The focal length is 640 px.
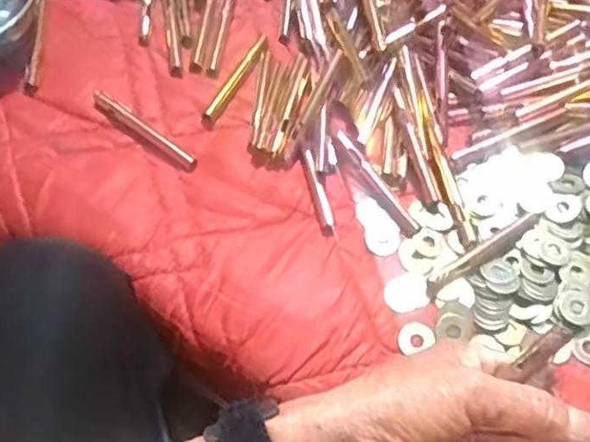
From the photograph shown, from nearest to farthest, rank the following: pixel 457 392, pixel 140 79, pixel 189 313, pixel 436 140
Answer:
pixel 457 392 → pixel 189 313 → pixel 436 140 → pixel 140 79

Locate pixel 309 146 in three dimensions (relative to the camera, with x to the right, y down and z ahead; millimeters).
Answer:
(10, -51, 442)

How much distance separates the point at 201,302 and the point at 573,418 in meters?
0.21

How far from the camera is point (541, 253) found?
40.8 cm

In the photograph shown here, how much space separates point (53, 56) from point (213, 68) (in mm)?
119

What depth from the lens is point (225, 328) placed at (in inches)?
15.26

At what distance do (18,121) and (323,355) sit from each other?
26.7 cm

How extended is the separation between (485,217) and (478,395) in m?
0.17

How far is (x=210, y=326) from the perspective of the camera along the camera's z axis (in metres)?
0.39

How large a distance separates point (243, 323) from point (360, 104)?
0.18 metres

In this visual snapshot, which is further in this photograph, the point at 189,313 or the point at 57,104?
the point at 57,104

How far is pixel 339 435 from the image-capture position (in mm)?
280

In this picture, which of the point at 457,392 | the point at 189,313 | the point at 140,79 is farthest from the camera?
the point at 140,79

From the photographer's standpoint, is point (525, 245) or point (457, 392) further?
point (525, 245)

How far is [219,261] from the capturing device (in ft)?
1.33

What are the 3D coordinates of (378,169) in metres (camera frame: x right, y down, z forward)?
(0.057, -0.035, 0.438)

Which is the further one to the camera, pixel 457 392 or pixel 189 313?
pixel 189 313

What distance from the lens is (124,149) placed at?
451 millimetres

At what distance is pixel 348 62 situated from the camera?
454 millimetres

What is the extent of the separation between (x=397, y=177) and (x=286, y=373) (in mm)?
152

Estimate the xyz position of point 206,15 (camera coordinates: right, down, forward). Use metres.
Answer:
(-0.070, -0.161, 0.506)

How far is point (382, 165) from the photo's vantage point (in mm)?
439

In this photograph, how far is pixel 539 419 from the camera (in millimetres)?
279
